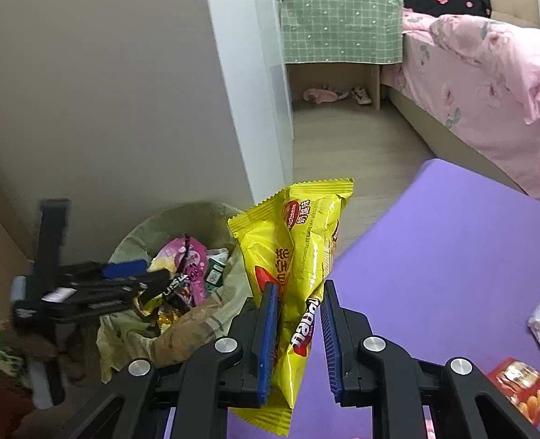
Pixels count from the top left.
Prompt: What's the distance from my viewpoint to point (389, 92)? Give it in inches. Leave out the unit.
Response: 64.7

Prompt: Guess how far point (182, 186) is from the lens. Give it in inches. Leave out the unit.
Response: 15.1

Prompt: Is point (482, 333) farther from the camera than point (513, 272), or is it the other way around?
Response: point (513, 272)

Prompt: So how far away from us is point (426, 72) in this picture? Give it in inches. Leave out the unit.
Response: 41.8

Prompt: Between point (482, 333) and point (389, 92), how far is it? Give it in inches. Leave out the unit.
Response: 72.3

